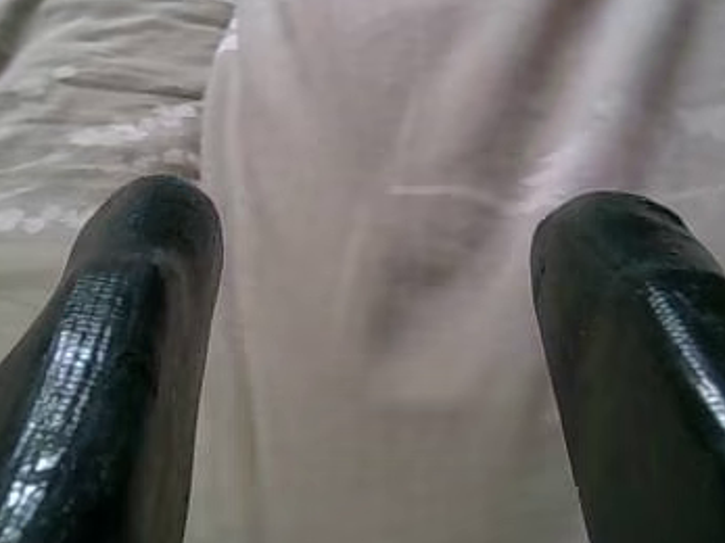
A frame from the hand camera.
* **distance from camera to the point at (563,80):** 0.306 m.
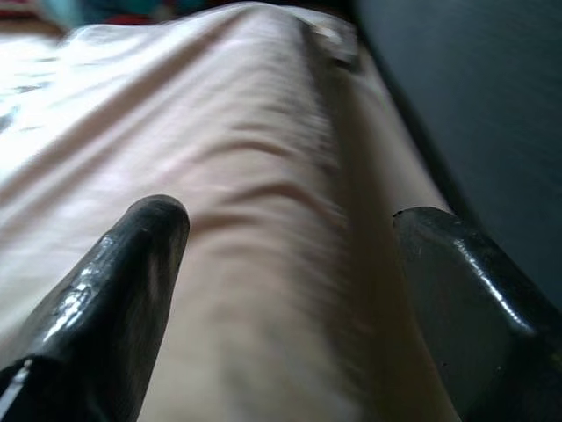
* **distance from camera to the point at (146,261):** 0.069 m.
